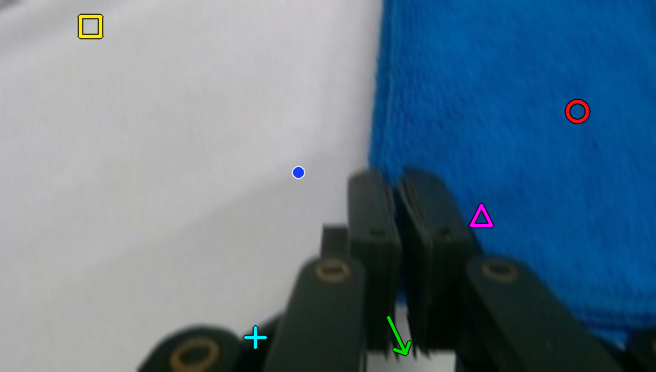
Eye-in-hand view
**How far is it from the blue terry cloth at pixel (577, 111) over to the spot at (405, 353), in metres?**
0.088

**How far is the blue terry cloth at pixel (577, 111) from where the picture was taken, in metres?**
0.125

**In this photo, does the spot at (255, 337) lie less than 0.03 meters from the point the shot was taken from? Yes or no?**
no

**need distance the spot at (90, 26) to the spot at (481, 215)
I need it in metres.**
0.132

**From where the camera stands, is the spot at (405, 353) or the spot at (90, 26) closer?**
spot at (405, 353)

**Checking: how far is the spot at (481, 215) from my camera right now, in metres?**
0.106

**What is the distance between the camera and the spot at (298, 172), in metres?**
0.127

